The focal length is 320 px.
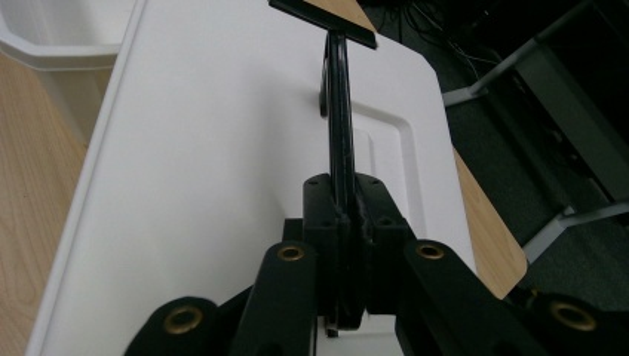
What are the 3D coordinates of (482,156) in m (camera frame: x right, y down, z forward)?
(0.773, -0.097, 1.471)

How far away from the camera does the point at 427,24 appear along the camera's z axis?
5.595 feet

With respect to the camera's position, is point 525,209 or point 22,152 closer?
point 22,152

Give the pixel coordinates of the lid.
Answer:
(206, 162)

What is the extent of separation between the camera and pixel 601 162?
130.0 cm

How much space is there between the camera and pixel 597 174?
4.376ft

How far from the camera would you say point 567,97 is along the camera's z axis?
51.11 inches

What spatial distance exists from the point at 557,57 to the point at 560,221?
71.7cm

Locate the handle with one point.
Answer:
[340,95]

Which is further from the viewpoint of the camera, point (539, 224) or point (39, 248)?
point (539, 224)

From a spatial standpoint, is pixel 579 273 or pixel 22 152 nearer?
pixel 22 152

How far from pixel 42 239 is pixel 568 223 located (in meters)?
1.773

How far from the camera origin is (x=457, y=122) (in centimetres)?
149.3

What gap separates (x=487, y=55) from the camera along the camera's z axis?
174.7cm

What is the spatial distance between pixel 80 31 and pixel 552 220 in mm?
1780

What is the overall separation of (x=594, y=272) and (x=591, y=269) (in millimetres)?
19

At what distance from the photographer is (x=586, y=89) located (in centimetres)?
124.5

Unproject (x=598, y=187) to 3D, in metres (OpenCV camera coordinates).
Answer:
(1.551, 0.054, 1.744)

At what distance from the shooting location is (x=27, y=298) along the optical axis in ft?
0.740
